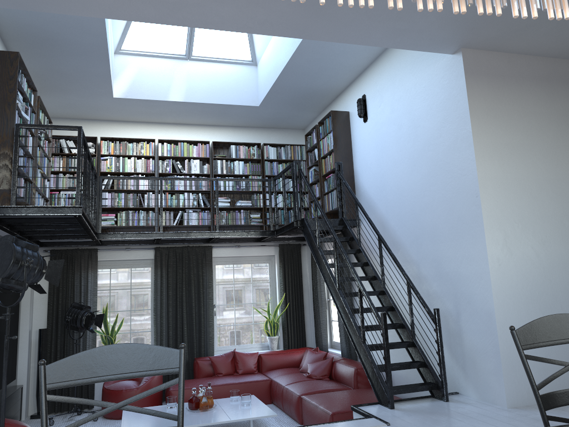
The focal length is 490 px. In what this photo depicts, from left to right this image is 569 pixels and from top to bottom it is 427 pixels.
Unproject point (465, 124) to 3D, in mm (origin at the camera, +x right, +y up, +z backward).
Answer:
(1742, 667, -4727)

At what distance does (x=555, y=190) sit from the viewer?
15.7 feet

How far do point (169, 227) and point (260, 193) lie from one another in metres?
1.67

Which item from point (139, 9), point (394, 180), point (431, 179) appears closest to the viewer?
point (139, 9)

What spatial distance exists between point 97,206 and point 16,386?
110 inches

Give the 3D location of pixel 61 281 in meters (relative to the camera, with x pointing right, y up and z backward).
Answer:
(-3.38, -1.32, -7.47)

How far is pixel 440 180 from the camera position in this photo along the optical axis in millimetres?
5119

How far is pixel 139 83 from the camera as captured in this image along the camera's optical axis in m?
7.47

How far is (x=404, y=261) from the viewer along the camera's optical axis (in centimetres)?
578

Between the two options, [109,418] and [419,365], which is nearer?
[419,365]

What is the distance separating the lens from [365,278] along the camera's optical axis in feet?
19.2

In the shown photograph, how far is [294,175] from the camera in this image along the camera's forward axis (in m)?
6.82

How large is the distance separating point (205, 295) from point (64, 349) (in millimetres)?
2210

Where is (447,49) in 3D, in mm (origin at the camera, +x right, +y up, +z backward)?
(1594, 1411, -4829)

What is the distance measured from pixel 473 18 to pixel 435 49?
1.90ft

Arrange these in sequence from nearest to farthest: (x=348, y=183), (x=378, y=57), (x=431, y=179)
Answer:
(x=431, y=179) → (x=378, y=57) → (x=348, y=183)

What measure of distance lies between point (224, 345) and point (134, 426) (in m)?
2.99

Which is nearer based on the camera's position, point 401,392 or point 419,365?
point 401,392

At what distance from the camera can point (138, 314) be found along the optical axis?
793 centimetres

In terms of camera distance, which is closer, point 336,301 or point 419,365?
point 419,365

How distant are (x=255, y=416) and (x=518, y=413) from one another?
8.98ft

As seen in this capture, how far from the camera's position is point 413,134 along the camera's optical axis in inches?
222

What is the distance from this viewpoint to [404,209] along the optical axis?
5801 mm
